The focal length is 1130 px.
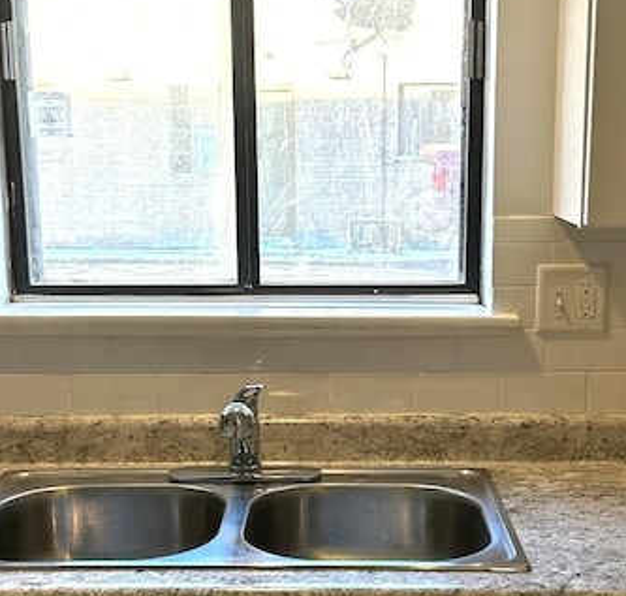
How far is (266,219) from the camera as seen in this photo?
206 centimetres

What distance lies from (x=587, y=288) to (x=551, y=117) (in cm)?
30

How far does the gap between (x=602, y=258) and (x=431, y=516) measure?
1.73ft

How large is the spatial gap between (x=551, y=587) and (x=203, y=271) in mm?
938

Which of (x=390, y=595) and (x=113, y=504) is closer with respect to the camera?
(x=390, y=595)

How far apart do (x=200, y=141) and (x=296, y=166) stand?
177mm

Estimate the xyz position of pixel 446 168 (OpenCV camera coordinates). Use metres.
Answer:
(0.24, -0.23, 2.04)

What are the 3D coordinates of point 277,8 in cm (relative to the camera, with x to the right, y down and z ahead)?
(-6, -51, 201)

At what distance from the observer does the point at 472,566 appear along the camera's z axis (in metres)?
1.46

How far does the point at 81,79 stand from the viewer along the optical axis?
203 centimetres

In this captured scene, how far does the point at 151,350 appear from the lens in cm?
197

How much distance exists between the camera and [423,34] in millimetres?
2008

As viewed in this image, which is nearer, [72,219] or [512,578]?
[512,578]

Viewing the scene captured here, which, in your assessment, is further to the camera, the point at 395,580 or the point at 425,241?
the point at 425,241

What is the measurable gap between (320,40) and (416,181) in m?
0.30

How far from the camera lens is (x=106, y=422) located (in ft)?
6.44

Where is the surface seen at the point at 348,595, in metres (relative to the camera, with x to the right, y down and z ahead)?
(0.04, 0.37, 1.39)

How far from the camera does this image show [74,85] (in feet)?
6.66

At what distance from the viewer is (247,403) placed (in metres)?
1.84

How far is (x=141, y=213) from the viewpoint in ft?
6.79

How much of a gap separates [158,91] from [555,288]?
78 centimetres
